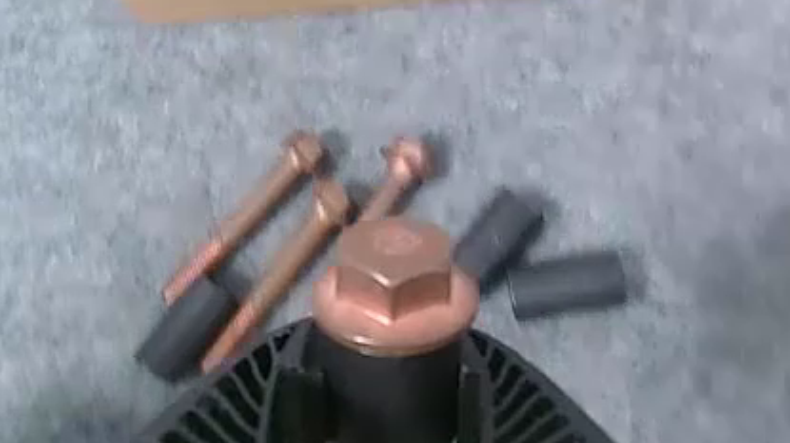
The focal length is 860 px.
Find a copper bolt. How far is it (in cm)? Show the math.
Pixel: (301, 156)
Edge pixels: (164, 290), (316, 138)
Size in the image = sqrt((316 - 164)^2 + (290 - 138)^2) = 215 px
Physical size: about 7.3 cm
Depth = focal length * physical size / size in the image = 860 * 7.3 / 215 = 29.2 cm
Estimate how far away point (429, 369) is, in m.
0.110
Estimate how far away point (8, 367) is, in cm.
30.1
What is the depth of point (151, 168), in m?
0.318
